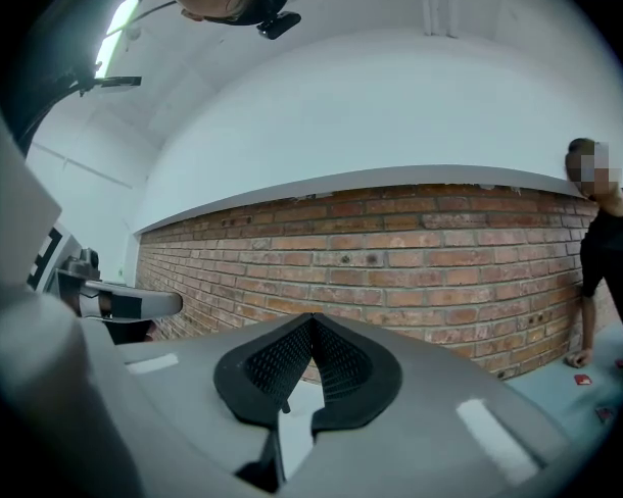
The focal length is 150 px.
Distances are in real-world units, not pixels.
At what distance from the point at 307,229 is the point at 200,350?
1.694ft

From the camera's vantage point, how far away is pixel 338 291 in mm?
473

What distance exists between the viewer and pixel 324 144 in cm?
42.1

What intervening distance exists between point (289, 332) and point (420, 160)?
18.10 inches

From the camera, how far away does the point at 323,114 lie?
446 mm

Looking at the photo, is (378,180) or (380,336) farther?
(378,180)

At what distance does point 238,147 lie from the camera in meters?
0.602

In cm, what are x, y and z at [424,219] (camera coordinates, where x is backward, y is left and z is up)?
(-40.5, -34.9, 8.8)

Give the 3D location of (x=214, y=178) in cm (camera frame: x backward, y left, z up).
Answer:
(-62.7, 46.6, 33.6)

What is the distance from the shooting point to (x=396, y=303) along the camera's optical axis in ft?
1.319

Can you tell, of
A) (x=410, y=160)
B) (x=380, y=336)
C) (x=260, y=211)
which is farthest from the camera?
(x=260, y=211)

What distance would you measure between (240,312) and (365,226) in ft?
1.994

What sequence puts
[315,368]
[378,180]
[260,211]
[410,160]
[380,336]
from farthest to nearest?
1. [260,211]
2. [315,368]
3. [378,180]
4. [410,160]
5. [380,336]

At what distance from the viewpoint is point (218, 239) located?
0.748 m

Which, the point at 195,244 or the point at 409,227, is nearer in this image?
the point at 409,227

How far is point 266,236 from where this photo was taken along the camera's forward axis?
2.044 feet

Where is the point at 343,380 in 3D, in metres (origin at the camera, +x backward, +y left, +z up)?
(-0.068, -0.017, -0.071)

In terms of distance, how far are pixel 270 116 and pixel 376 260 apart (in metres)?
0.769

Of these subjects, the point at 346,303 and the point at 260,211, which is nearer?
the point at 346,303

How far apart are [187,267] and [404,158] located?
1216mm

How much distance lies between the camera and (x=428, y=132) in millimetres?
303

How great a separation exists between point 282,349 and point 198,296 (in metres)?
0.942

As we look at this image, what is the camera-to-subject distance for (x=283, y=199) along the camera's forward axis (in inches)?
24.39
